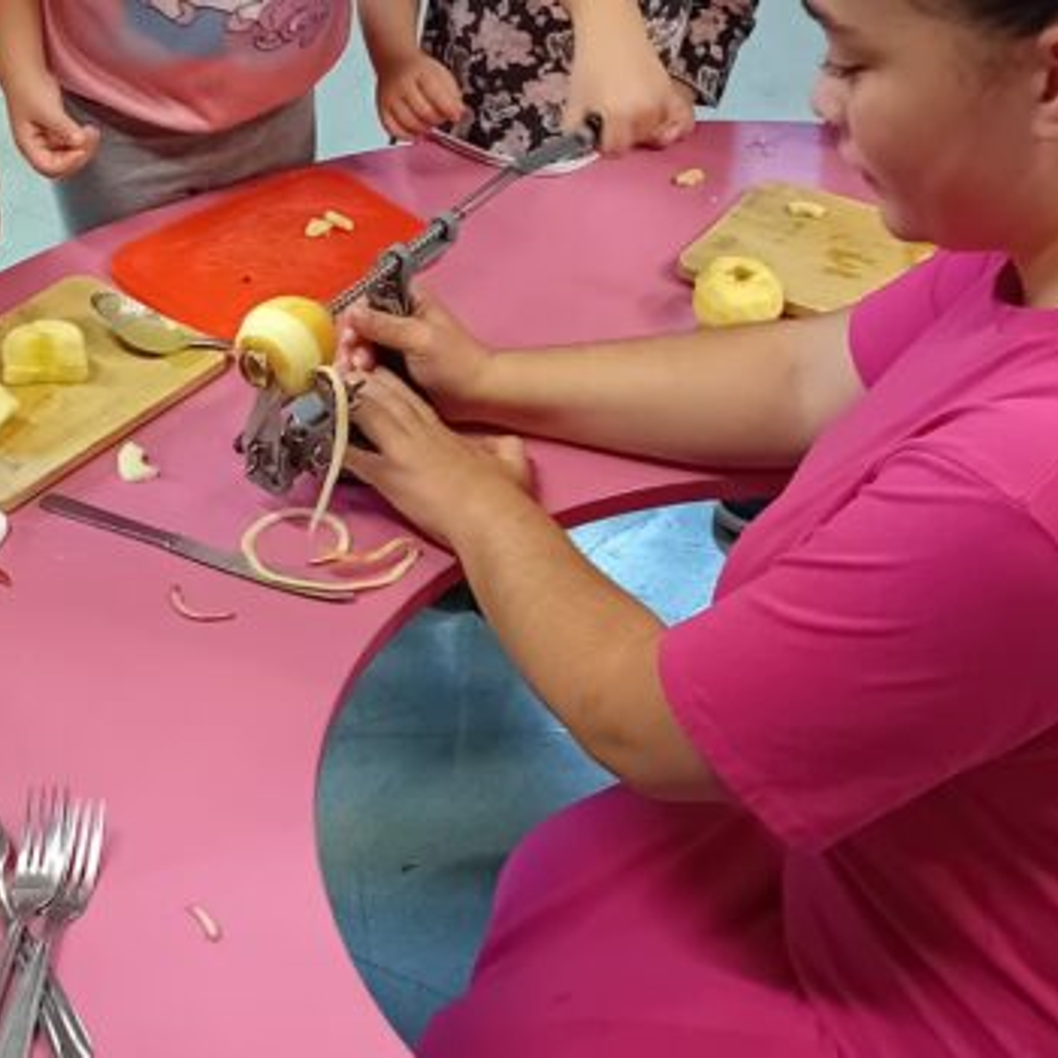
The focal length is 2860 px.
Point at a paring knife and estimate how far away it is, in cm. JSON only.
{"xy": [176, 545], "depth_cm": 192.5}
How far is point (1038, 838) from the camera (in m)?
1.70
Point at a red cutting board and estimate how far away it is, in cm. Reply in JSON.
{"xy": [261, 249], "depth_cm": 226.6}
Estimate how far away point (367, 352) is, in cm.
206.7
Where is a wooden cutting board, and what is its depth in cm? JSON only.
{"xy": [40, 409], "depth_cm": 204.7}
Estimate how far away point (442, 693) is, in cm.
296.4
